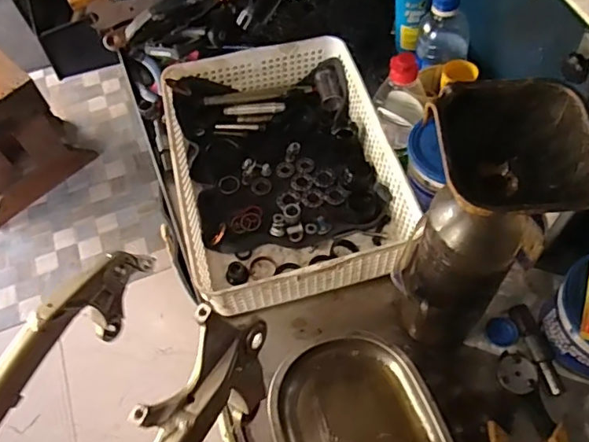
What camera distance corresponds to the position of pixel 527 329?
57.2cm

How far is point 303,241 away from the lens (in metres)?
0.646

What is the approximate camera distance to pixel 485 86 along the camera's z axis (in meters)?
0.347

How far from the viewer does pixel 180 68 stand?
693 millimetres

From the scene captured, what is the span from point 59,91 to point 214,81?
148.4cm

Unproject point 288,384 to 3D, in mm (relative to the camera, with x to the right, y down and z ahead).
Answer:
(-6, 165, 553)

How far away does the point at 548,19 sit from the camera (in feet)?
1.789

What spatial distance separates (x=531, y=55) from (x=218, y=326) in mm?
452

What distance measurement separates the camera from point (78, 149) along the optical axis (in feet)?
5.772

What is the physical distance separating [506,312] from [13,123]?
1405mm

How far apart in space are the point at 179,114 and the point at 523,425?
1.742 ft

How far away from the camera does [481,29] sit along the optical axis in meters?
0.641

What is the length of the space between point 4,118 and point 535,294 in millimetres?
1424

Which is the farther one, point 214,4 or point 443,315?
point 214,4

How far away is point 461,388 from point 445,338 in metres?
0.067

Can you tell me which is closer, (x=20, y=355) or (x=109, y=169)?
(x=20, y=355)

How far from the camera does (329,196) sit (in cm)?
67.8

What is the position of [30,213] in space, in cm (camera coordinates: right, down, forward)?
(-83.7, -2.4, 170.8)

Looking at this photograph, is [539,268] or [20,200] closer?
[539,268]

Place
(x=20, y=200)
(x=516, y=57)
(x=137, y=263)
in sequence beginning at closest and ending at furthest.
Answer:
(x=137, y=263), (x=516, y=57), (x=20, y=200)

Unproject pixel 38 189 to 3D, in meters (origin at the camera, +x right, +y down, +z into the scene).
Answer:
(-0.818, -0.102, 1.718)

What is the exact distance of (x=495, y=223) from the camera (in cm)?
38.8

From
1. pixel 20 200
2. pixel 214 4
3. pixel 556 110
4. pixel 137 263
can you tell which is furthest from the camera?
pixel 20 200
